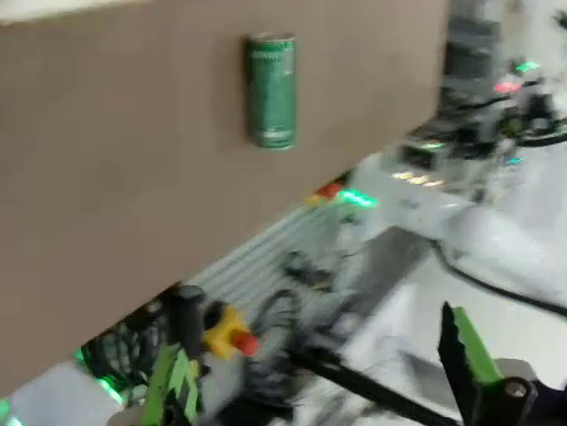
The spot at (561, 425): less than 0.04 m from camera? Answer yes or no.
No.
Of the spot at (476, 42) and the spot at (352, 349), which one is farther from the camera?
spot at (476, 42)
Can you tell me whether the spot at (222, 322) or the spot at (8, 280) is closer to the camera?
spot at (8, 280)
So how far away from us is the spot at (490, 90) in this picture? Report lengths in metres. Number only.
2.5
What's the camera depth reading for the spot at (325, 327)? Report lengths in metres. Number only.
1.2
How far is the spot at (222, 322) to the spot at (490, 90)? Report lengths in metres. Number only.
2.3
